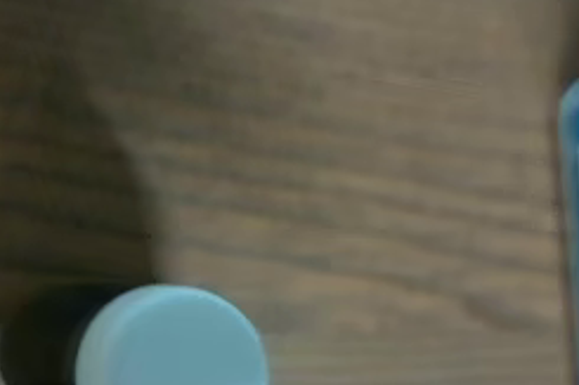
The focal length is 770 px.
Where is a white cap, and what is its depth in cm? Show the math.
Location: (171, 367)
Opposite edges: (76, 379), (268, 379)
Size in pixels = 268 - 76 = 192 px
Actual size ≈ 3.2 cm
Distance = focal length · actual size / size in pixels = 770 · 3.2 / 192 = 12.8 cm
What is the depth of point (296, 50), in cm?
26.3
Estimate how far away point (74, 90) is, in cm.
23.9
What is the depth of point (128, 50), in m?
0.246
